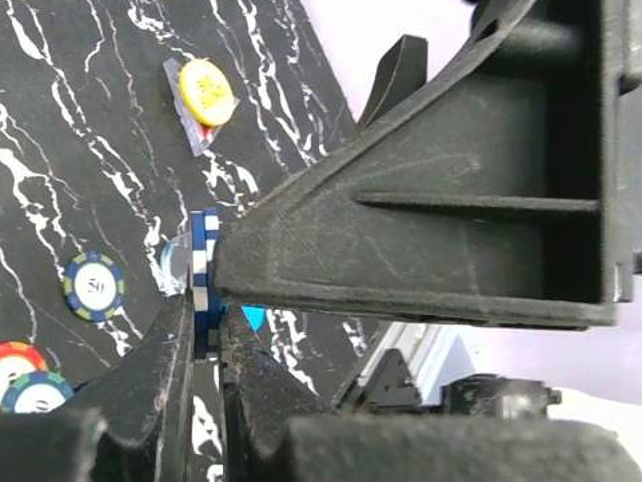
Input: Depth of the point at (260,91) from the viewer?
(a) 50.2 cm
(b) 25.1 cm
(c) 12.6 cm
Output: (a)
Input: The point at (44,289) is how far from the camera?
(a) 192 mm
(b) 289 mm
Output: (b)
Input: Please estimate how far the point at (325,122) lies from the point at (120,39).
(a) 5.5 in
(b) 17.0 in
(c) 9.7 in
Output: (c)
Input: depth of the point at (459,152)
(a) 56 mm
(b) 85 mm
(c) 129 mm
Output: (c)
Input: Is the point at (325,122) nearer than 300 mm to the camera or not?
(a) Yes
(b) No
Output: (b)
